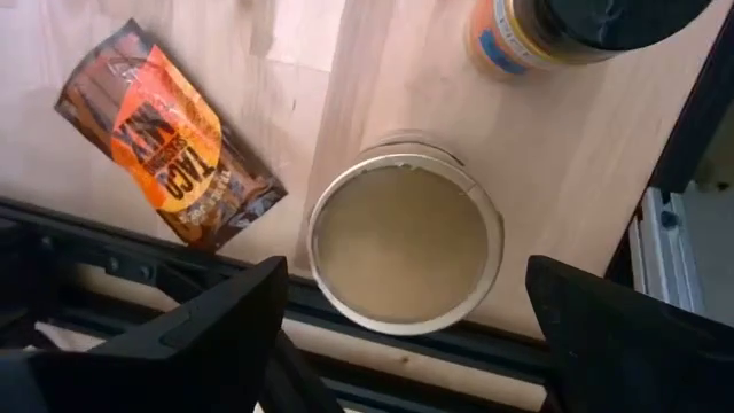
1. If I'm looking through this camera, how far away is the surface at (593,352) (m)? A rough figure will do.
Its depth is about 0.08m.
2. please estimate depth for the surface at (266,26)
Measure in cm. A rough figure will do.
Roughly 20cm.
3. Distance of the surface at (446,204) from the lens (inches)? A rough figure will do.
4in from the camera.
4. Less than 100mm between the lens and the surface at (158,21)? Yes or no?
no
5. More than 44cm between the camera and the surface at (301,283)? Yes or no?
no
